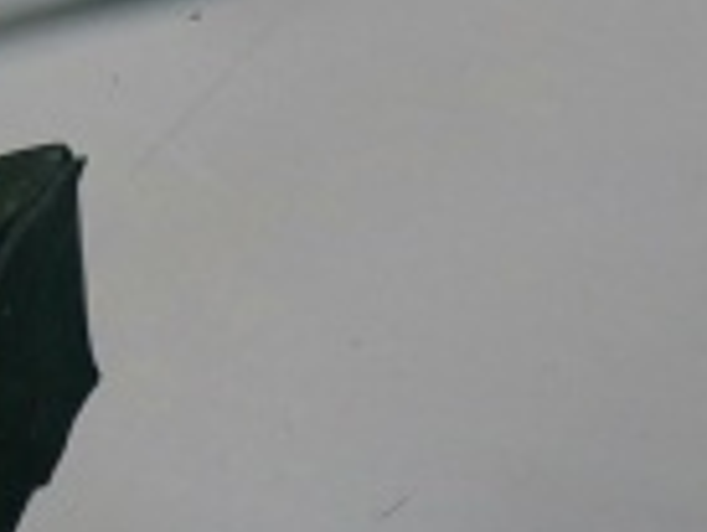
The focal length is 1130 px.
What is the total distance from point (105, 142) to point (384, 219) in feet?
0.28

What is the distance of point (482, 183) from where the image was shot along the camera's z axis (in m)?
0.25

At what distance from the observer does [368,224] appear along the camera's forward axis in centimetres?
24.1

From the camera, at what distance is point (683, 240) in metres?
0.22

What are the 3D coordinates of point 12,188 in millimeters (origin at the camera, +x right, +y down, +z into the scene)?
(-27, -6, 90)

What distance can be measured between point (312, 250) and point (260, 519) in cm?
6.8

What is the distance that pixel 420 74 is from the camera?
11.31 inches

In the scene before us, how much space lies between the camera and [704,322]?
0.20 m

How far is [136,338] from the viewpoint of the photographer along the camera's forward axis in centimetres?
22.3

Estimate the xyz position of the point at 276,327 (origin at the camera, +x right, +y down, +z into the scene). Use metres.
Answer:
(-0.015, 0.012, 0.220)

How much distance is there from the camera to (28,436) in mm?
86

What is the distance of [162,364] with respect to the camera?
21.6 cm

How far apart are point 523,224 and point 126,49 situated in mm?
144

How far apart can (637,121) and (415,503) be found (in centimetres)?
11.6

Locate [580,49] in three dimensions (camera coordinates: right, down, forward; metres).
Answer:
(0.058, -0.056, 0.285)

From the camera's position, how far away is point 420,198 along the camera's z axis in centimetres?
24.5
